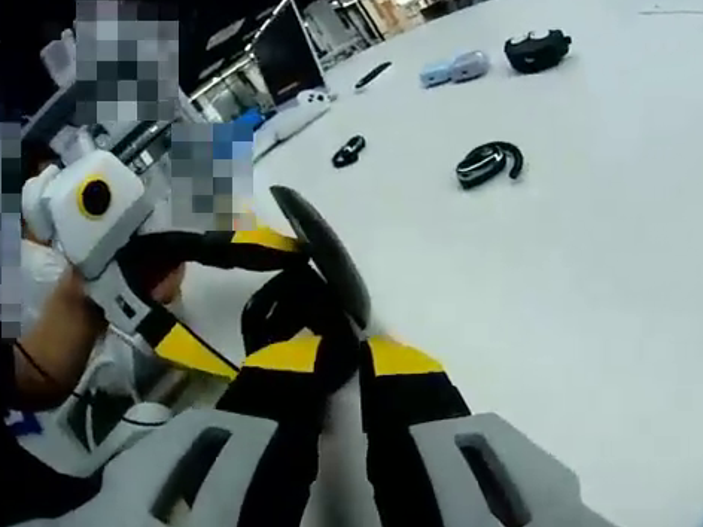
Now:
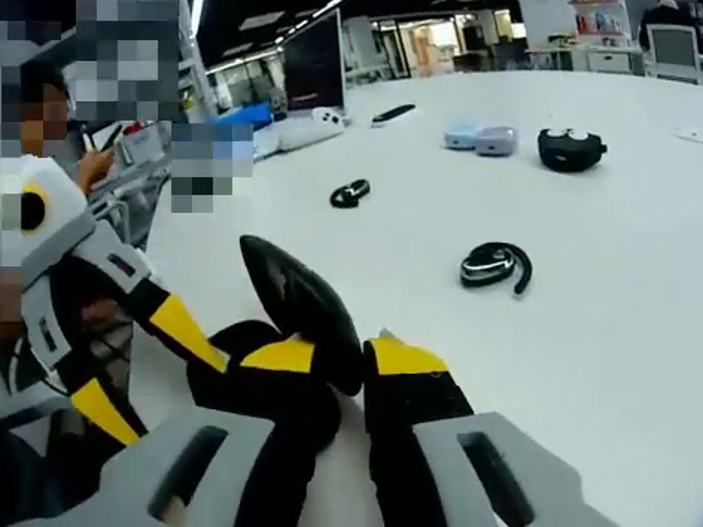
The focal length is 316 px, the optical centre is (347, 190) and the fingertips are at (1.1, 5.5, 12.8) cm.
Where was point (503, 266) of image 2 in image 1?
[494, 159]
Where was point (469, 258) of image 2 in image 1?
[463, 162]
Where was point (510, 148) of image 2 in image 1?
[482, 68]
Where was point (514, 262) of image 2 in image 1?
[504, 155]
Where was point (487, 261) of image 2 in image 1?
[479, 159]
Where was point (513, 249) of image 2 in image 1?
[501, 145]
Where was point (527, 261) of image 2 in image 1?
[517, 151]
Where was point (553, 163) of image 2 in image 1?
[524, 67]
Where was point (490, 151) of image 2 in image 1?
[465, 75]
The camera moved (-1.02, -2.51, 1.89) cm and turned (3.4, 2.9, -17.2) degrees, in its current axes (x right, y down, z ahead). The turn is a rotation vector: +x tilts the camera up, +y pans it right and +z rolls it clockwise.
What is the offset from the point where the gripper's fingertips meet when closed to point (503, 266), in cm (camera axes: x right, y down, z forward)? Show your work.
Same point in image 1: (494, 159)
Lens distortion: too large to triangulate
Depth by eye ≈ 15.9 cm
Right of the camera ≈ 8.8 cm
Down from the camera ≈ 4.3 cm
From the fingertips = (right, down, depth) - fingertips = (8.8, 4.3, 15.9) - (1.1, 5.5, 12.8) = (7.7, -1.2, 3.1) cm
Between the fingers? no
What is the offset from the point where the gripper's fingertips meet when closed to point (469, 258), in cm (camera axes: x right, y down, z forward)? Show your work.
Same point in image 1: (463, 162)
Lens distortion: too large to triangulate
Depth by eye ≈ 17.2 cm
Right of the camera ≈ 7.1 cm
Down from the camera ≈ 4.0 cm
From the fingertips = (right, down, depth) - fingertips = (7.1, 4.0, 17.2) - (1.1, 5.5, 12.8) = (6.0, -1.5, 4.4) cm
Between the fingers? no
